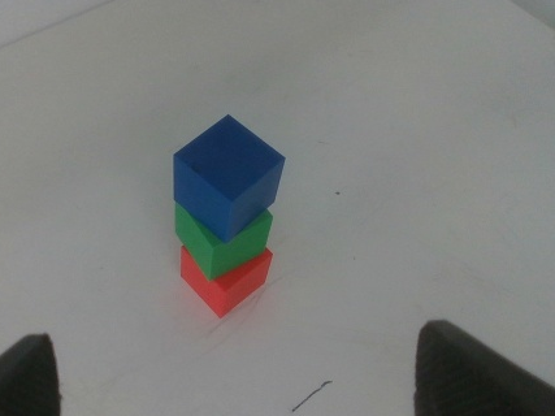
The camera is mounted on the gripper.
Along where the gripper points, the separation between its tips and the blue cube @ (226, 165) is 24.1 centimeters.
